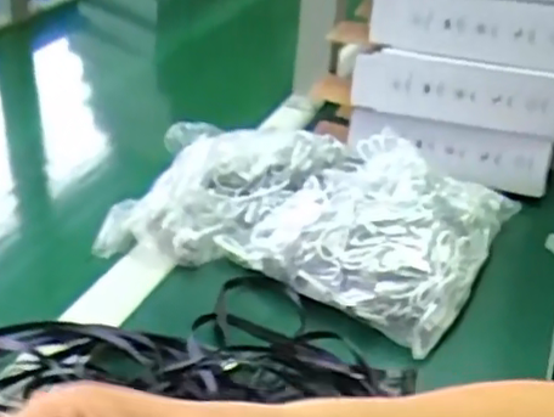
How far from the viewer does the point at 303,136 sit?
2.254 feet

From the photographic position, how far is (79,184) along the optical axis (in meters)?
1.55

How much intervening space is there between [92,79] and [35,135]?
41.7 centimetres

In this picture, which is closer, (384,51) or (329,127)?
(384,51)

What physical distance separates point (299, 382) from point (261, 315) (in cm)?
8.5

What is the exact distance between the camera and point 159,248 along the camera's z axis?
0.61 metres

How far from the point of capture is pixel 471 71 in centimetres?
70.5

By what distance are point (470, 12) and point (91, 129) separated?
3.460 ft

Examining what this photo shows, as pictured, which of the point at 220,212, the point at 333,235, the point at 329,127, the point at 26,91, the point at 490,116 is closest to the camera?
the point at 333,235

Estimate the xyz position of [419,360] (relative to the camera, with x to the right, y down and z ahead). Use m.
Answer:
(0.101, 0.108, 0.535)

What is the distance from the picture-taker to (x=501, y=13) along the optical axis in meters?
0.67

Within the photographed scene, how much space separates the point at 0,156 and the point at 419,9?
0.71 m

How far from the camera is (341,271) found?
22.28 inches

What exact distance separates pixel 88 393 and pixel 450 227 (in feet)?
1.38

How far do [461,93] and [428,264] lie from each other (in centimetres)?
21.9

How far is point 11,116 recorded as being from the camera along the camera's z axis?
3.672ft

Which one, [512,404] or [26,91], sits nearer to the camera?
[512,404]

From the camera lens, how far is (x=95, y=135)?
159.0cm

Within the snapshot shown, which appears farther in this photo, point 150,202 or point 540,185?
point 540,185

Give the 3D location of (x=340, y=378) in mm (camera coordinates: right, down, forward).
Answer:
(42, 112, 500)

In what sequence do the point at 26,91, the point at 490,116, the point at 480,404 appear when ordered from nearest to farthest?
the point at 480,404, the point at 490,116, the point at 26,91

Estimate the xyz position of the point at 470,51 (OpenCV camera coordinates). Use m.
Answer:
(0.178, -0.144, 0.695)

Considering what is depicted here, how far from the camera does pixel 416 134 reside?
2.445 ft
